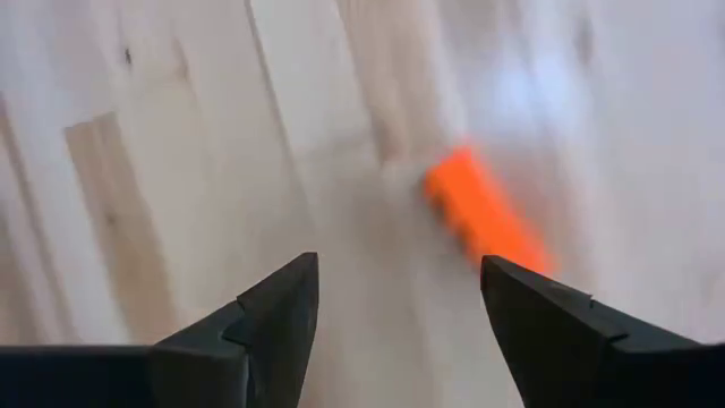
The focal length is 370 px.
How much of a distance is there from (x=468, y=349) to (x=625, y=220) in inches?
3.73

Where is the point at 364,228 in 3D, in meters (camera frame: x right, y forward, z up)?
(-0.002, 0.186, -0.011)

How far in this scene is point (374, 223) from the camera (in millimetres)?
185

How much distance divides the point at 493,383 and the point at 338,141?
14.4 cm

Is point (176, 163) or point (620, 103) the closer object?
point (620, 103)

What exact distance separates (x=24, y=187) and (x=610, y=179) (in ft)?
1.063

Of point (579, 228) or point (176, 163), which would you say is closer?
point (579, 228)

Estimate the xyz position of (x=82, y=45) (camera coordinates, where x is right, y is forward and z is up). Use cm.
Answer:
(-16.1, 20.5, 9.1)

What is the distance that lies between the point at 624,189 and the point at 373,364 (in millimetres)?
147

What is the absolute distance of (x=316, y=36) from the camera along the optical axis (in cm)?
18.1

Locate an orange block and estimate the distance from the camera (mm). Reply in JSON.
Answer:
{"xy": [487, 215], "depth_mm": 174}

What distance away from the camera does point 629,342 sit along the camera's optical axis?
0.058 metres

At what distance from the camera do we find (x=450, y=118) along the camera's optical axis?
173 millimetres

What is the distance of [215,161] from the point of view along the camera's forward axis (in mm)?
198

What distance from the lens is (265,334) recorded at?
0.064 metres

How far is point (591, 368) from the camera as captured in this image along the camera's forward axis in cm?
6.1

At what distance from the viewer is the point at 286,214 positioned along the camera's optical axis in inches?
7.61

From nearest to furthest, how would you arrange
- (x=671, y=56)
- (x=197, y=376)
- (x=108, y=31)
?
(x=197, y=376), (x=671, y=56), (x=108, y=31)
